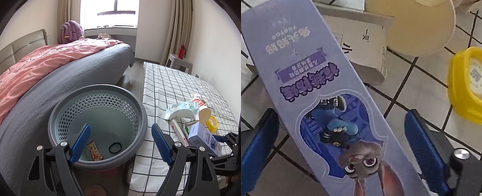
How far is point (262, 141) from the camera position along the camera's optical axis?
9.1 cm

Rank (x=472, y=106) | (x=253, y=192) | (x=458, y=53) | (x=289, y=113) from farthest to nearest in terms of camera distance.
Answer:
(x=458, y=53)
(x=472, y=106)
(x=253, y=192)
(x=289, y=113)

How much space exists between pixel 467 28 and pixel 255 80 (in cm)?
21.6

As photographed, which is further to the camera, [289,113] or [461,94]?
[461,94]

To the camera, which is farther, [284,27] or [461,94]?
[461,94]

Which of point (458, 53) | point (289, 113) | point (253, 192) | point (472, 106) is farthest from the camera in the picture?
point (458, 53)

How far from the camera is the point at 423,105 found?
0.158 m

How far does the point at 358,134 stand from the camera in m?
0.096

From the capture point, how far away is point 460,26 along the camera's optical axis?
0.199m

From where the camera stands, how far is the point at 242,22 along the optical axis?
0.090 meters

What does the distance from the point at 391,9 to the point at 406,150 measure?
0.338 ft

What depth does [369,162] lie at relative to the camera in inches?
3.77

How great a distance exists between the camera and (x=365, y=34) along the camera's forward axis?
0.455ft

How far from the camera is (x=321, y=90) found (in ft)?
0.313

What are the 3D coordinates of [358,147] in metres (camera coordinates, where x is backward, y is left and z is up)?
(-0.096, 0.001, -0.024)

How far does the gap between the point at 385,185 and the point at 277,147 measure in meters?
0.073

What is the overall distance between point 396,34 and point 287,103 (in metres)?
0.104

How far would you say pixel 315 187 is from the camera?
123 millimetres

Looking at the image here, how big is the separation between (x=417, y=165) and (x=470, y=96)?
6.6 cm

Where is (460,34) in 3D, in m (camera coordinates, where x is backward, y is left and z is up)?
(-0.195, -0.107, 0.062)

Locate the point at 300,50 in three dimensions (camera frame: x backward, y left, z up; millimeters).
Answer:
(-96, 30, 23)

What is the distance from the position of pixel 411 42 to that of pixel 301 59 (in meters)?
0.095

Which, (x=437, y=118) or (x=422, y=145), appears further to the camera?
(x=437, y=118)
